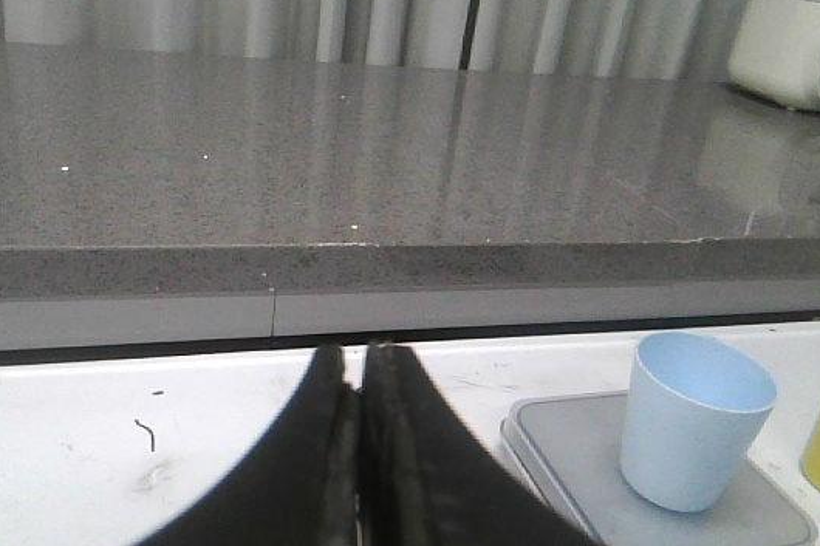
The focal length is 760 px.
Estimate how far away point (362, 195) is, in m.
0.685
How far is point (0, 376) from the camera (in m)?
0.548
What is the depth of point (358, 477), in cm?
9.8
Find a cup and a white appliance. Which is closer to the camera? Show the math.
Cup: pixel (684, 455), depth ≈ 41.7 cm
White appliance: pixel (797, 44), depth ≈ 115.4 cm
Comparison: 41.7 < 115.4
Closer to the camera: cup
